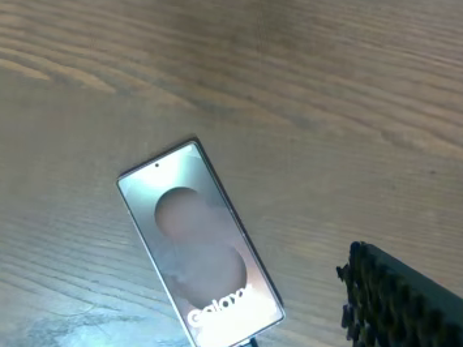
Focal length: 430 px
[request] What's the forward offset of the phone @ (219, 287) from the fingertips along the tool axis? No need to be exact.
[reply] 7 inches along the approach axis.
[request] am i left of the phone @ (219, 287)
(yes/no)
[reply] yes
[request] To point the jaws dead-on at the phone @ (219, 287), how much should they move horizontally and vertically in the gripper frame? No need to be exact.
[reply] Move the gripper 1 inch to the right and 8 inches down.
